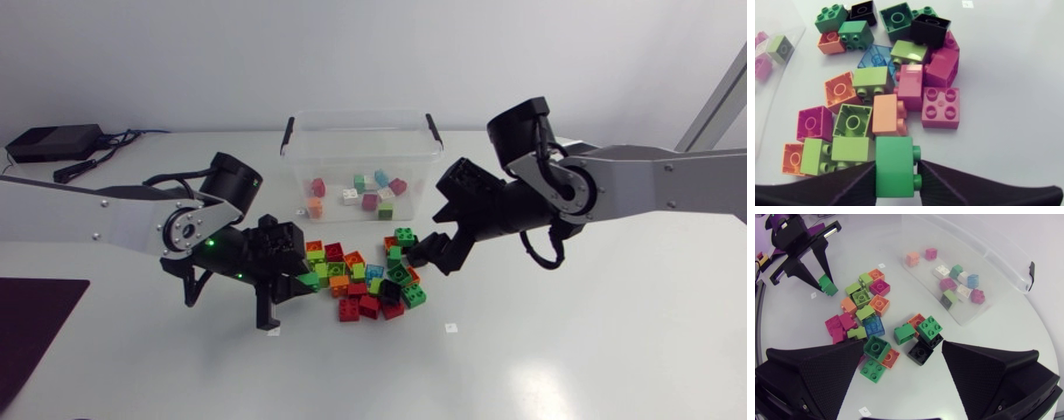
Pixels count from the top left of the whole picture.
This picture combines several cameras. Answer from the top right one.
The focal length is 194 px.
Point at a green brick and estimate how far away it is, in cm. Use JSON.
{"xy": [895, 166], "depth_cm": 9.9}
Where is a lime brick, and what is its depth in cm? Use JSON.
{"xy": [850, 151], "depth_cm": 14.6}
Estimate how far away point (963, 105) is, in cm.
17.5
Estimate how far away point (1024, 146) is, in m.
0.148
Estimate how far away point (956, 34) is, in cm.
20.8
